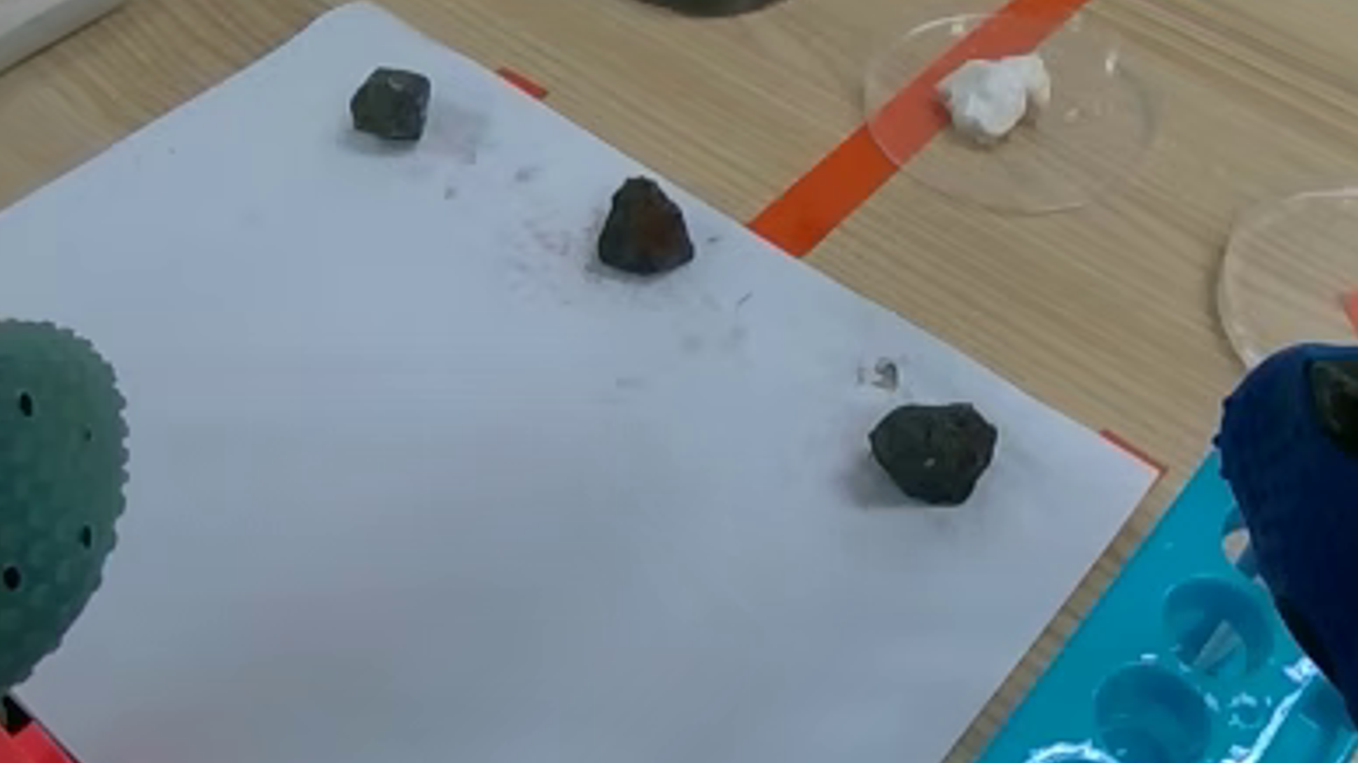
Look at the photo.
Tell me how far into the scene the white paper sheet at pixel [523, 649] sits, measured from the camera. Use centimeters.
30.8 cm
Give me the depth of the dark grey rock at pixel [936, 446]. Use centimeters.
32.8 cm
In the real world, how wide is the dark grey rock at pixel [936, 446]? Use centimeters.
2.9 cm
